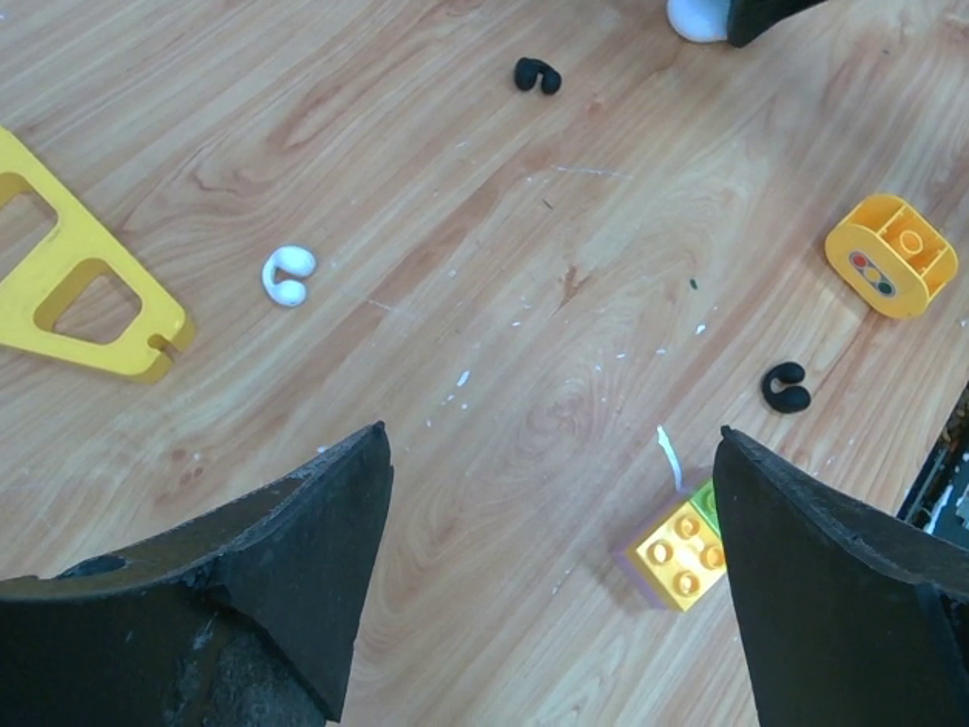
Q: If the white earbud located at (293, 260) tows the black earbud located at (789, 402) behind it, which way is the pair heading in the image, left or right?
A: left
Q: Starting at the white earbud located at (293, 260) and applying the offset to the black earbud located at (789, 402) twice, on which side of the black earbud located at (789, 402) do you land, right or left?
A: right
